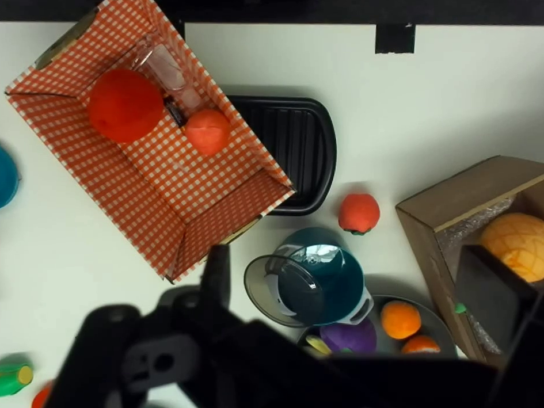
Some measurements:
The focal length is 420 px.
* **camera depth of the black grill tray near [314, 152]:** 55.8 cm
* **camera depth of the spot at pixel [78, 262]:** 60.0 cm
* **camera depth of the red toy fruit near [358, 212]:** 55.0 cm
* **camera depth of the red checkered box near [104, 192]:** 46.2 cm
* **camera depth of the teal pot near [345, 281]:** 58.0 cm
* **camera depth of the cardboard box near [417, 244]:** 56.6 cm
